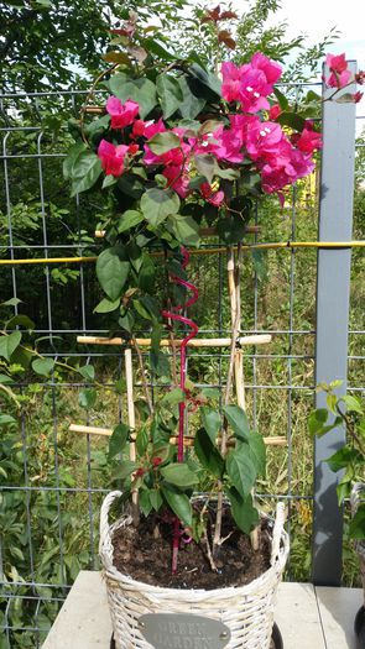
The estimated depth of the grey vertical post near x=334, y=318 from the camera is 62.0 inches.
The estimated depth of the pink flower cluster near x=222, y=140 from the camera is 49.4 inches.
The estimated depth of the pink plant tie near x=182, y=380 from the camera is 54.4 inches.
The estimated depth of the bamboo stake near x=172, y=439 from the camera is 58.8 inches.
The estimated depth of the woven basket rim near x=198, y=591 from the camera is 50.1 inches.
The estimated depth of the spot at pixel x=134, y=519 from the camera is 58.1 inches.
